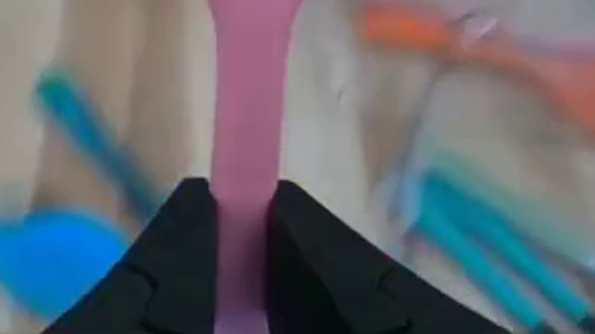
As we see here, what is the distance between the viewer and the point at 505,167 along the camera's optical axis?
0.400 m

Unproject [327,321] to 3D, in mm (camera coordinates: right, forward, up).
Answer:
(3, 72, -16)

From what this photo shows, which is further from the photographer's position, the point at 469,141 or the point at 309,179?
the point at 469,141

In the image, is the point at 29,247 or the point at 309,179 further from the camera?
the point at 309,179

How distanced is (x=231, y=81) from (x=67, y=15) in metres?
0.310

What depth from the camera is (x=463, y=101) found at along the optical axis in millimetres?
416

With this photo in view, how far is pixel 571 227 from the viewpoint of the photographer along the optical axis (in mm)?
392

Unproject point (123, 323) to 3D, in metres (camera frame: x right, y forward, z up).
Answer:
(-0.017, 0.062, -0.015)

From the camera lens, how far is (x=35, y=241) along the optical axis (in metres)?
0.287

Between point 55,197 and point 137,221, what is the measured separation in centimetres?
4.3

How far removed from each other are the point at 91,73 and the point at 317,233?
29.7cm

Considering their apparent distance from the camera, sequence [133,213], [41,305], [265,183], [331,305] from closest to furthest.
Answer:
1. [331,305]
2. [265,183]
3. [41,305]
4. [133,213]

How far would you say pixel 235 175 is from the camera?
0.097 metres

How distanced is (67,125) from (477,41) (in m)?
0.266

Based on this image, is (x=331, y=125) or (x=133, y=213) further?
(x=331, y=125)

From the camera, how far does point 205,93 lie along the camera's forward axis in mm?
368

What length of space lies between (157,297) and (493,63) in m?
0.403

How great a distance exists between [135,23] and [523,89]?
0.802ft

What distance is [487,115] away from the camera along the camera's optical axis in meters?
0.415

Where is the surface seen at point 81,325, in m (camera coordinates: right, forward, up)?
(-0.020, 0.061, -0.015)

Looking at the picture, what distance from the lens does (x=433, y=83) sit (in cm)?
41.6

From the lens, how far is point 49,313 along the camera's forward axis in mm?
279

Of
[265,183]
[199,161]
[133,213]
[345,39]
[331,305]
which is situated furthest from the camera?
[345,39]
